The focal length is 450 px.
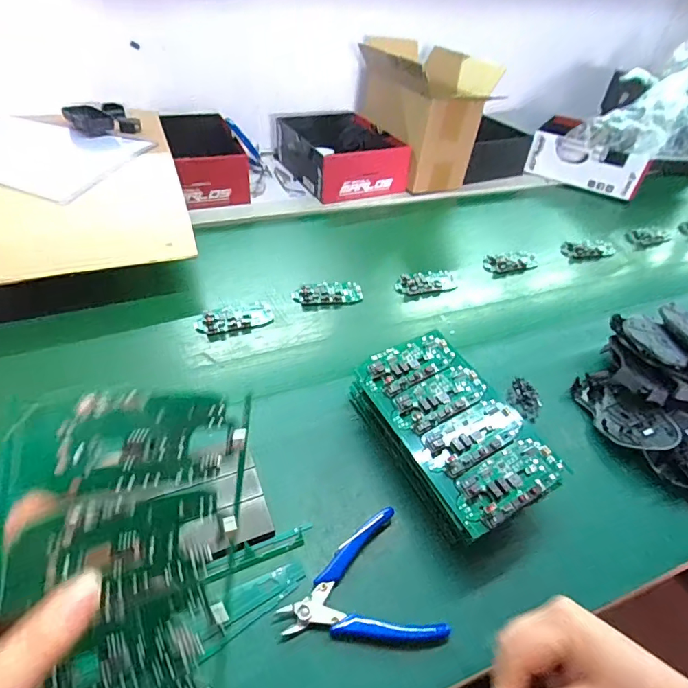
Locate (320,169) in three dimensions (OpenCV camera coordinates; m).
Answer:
(-0.043, -0.315, 0.816)

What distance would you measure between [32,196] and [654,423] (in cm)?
81.7

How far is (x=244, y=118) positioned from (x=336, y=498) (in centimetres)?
83.3

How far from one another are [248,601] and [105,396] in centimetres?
23.9

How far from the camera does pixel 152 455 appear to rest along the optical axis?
0.214 m

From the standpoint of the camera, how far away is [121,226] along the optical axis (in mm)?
606

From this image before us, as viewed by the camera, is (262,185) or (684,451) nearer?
(684,451)

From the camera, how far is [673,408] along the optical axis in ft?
1.630

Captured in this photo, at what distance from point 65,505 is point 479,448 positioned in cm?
31.5

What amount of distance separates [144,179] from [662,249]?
3.416ft

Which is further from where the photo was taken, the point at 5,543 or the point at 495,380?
the point at 495,380

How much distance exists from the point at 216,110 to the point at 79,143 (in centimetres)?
27.2

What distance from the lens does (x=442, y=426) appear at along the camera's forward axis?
1.372ft

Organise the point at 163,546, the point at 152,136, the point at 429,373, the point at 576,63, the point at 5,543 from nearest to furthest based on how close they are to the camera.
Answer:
1. the point at 5,543
2. the point at 163,546
3. the point at 429,373
4. the point at 152,136
5. the point at 576,63

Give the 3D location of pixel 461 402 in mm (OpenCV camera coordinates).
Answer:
(111, 56, 430)

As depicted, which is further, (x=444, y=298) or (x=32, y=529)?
(x=444, y=298)

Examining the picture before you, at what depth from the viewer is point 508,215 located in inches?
38.51

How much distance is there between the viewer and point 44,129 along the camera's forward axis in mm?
788

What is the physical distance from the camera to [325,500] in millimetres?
421

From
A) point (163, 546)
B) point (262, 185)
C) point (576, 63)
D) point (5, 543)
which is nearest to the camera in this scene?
point (5, 543)

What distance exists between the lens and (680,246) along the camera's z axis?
94.6cm

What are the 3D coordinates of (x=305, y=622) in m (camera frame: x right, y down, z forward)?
(-0.029, 0.211, 0.343)

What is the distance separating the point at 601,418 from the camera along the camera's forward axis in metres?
0.507
